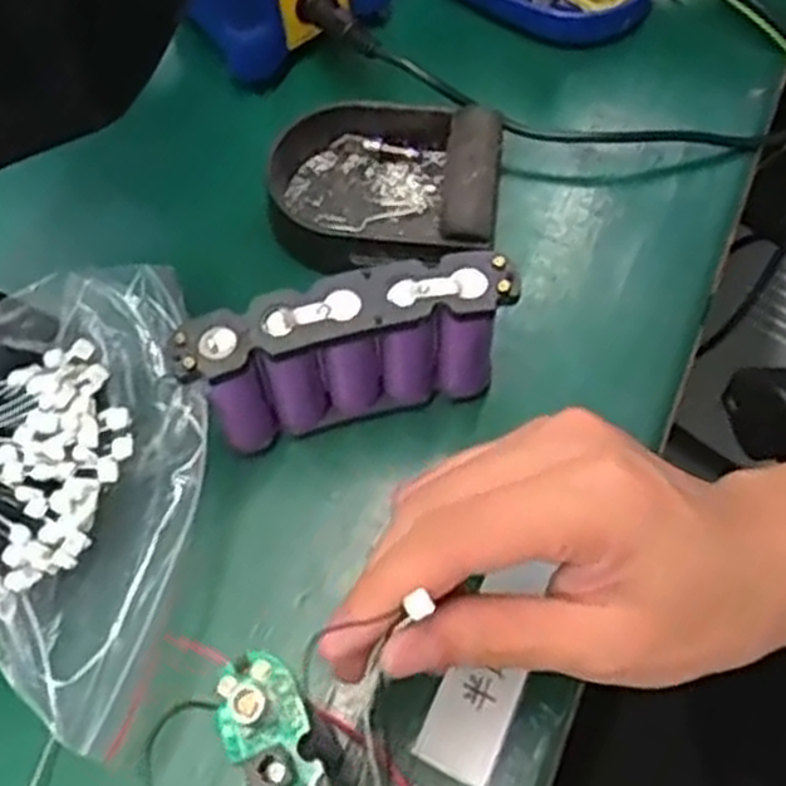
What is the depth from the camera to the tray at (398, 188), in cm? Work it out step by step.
Opposite edges: (265, 188), (499, 188)
Physical size parallel to the image plane ≈ 10.1 cm
Size in pixels = 499 - 265 = 234 px
Focal length ≈ 980 px
Depth = focal length · physical size / size in pixels = 980 · 10.1 / 234 = 42.3 cm
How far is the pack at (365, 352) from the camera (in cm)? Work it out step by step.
Opposite edges: (177, 373), (518, 287)
Physical size parallel to the image plane ≈ 12.9 cm
Size in pixels = √((518 - 177)² + (373 - 287)²) = 352 px
Depth = focal length · physical size / size in pixels = 980 · 12.9 / 352 = 35.9 cm
